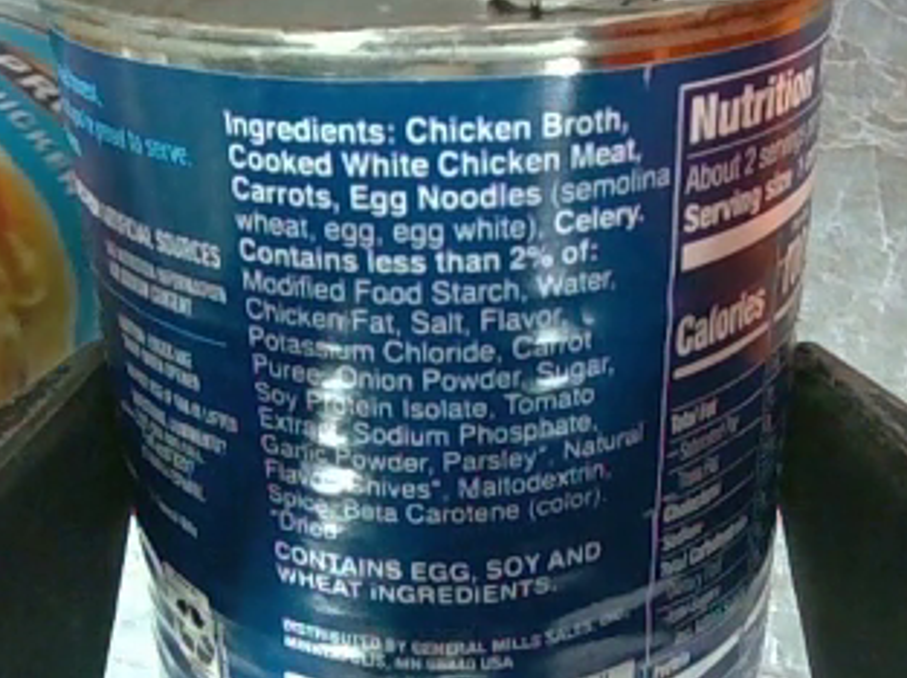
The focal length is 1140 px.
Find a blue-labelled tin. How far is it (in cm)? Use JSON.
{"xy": [450, 369], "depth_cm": 9.9}
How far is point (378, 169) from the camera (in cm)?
9.2
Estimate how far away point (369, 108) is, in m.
0.090
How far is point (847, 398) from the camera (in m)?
0.123
